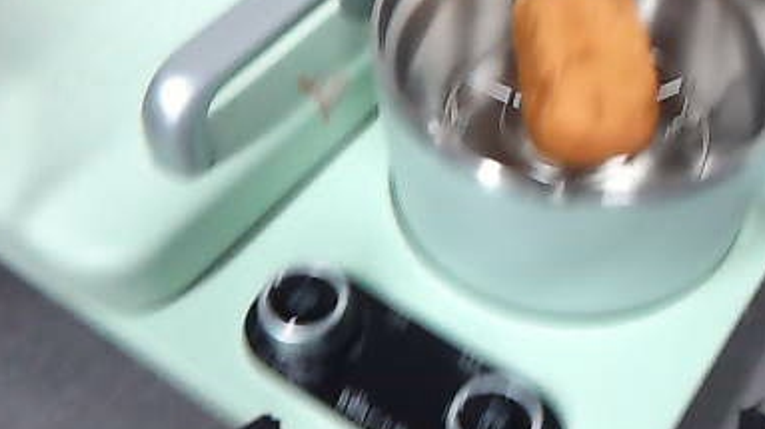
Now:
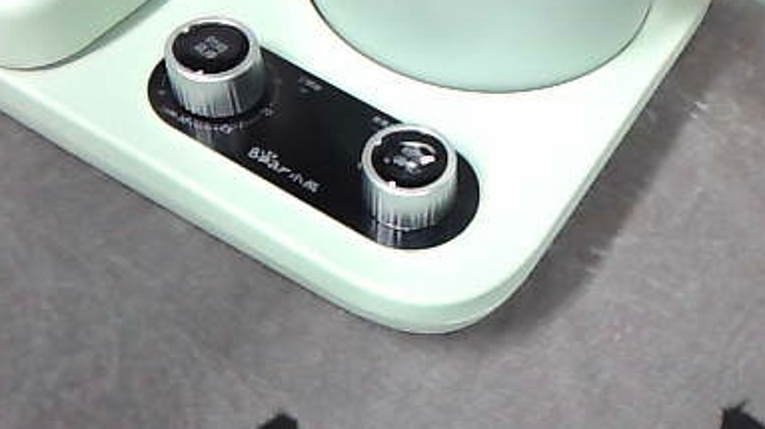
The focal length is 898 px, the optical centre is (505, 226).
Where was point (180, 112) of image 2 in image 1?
[275, 356]
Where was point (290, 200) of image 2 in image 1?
out of view
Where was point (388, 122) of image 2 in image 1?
[475, 369]
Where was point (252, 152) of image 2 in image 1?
[343, 396]
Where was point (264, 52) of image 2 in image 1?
[353, 292]
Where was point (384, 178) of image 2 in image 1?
out of view
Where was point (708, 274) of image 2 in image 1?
out of view
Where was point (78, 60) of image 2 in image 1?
[181, 299]
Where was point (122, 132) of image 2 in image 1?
[220, 378]
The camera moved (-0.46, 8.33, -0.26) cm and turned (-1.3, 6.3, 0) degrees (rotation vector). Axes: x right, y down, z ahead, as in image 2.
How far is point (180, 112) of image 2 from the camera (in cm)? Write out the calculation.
Match in image 1: (275, 356)
Lens distortion: small
With the camera's turn undone = (275, 356) rotated by (1.3, -6.3, 0) degrees = (167, 339)
Parallax in y = 339 - 112 = 227 px
Pixels from centre = 339 - 226 = 113 px
Depth = (focal length * move down - pixels from centre * move ahead) / parallax = (898 * 8.33 - 113 * (-0.26)) / 227 = (7480.34 - (-29.38)) / 227 = 7509.72 / 227 = 33.1 cm
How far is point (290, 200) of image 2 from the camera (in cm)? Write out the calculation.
Match in image 1: out of view, so can't triangulate
Depth by eye ~ 31.8 cm
